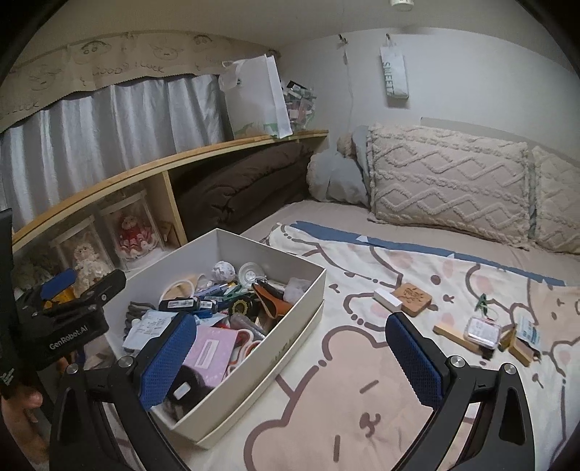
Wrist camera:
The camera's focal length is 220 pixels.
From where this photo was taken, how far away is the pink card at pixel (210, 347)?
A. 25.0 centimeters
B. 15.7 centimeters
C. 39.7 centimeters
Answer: A. 25.0 centimeters
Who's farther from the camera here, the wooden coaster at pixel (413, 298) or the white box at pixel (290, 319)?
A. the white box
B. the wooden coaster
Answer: B. the wooden coaster
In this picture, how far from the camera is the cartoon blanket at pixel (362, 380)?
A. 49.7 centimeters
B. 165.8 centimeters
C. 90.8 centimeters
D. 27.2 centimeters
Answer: D. 27.2 centimeters
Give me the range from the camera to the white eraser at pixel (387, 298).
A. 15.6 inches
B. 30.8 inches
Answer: A. 15.6 inches
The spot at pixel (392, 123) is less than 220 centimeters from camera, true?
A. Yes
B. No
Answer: A. Yes
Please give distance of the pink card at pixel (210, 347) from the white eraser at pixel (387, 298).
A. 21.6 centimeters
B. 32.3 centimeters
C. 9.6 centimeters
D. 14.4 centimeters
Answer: B. 32.3 centimeters
